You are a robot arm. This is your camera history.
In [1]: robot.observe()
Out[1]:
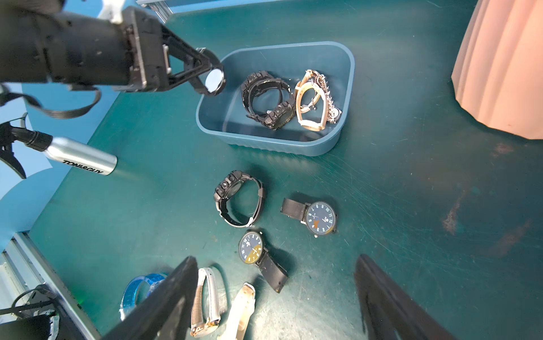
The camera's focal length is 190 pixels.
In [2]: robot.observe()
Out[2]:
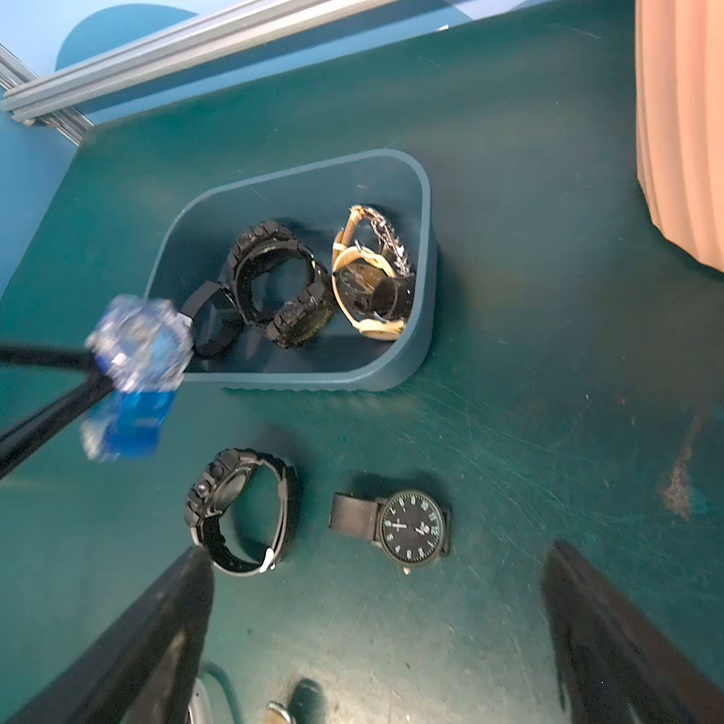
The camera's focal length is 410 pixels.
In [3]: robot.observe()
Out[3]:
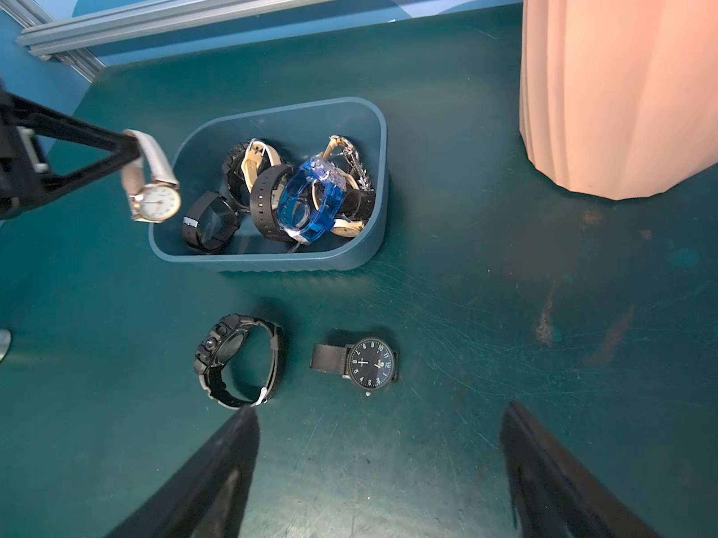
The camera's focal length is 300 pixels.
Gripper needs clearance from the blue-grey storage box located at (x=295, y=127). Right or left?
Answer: Right.
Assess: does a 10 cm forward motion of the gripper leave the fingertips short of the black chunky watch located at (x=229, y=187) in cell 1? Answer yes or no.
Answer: Yes.
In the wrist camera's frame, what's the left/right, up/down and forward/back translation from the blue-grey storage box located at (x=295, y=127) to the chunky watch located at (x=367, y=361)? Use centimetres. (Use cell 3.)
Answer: 8.1 cm to the right / 21.6 cm down / 8.0 cm back.
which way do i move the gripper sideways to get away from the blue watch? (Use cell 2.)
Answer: Right.
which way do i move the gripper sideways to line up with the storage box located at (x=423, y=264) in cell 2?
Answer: Right.
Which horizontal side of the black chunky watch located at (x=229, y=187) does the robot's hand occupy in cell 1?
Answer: Right.
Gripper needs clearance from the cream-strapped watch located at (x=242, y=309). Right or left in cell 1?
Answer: Right.
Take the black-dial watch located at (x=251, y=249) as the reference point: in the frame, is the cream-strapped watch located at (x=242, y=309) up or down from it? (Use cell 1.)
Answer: Down.
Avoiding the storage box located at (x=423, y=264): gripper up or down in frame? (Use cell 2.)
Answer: Down.
